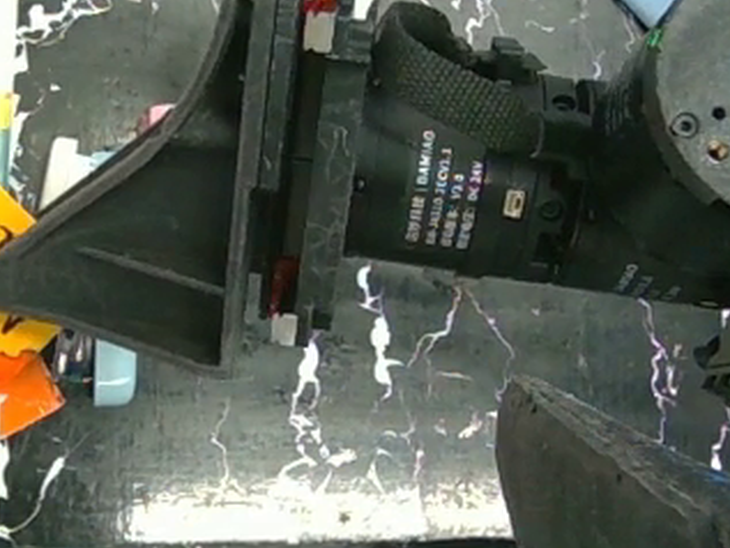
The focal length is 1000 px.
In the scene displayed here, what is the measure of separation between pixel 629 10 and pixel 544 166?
0.26m

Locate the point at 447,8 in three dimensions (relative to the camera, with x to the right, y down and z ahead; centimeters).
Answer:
(3.6, -12.0, 46.0)

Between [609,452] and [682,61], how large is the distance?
3.92 inches

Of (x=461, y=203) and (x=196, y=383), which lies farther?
(x=196, y=383)

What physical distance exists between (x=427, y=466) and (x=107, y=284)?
0.23m

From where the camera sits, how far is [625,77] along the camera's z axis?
0.22 metres

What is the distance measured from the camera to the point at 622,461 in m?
0.11

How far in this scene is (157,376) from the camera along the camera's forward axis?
41.6 cm

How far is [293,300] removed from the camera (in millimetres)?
271

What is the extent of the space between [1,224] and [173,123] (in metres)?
0.09

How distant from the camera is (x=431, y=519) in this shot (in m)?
0.45

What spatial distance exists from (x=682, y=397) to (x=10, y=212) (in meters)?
0.33

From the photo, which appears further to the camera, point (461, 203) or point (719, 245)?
point (461, 203)

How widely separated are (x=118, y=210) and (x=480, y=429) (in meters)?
0.25

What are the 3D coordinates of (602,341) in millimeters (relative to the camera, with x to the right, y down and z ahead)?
(106, 31, 475)

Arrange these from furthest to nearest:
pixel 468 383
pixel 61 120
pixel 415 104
pixel 468 383 → pixel 61 120 → pixel 415 104

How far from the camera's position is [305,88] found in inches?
9.51

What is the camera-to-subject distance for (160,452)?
415 mm

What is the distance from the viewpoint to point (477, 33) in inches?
18.26

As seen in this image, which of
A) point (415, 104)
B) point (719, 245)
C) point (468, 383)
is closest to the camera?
point (719, 245)

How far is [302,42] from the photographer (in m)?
0.23

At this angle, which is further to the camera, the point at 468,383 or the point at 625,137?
the point at 468,383

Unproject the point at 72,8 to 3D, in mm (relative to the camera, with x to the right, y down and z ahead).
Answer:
(-125, -114, 412)
